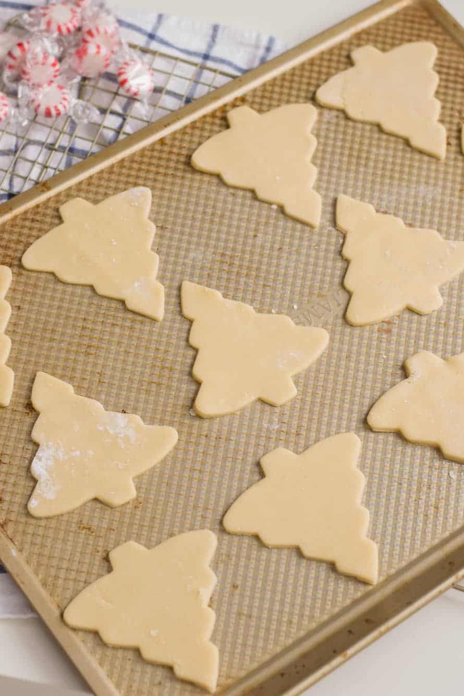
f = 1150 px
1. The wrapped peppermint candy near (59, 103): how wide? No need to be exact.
2 centimetres
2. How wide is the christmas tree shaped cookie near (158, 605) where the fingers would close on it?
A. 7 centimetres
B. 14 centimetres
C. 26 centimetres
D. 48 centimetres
A
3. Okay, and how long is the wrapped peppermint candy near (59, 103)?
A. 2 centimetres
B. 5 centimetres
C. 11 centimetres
B
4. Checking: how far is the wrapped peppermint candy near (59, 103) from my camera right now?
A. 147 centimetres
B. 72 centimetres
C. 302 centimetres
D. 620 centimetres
B
